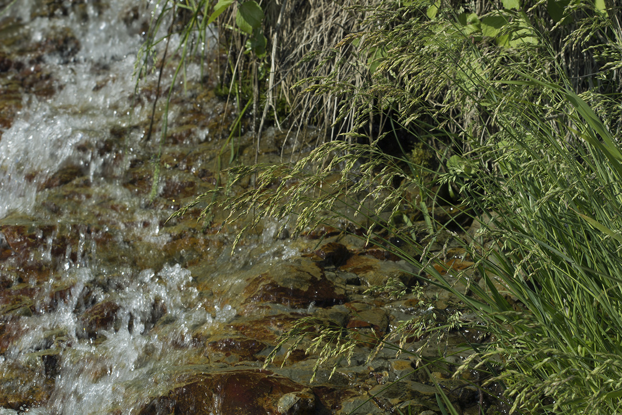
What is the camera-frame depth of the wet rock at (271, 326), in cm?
462.5
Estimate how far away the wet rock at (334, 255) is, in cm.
579.3
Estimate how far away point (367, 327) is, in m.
4.64
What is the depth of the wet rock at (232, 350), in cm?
434.0
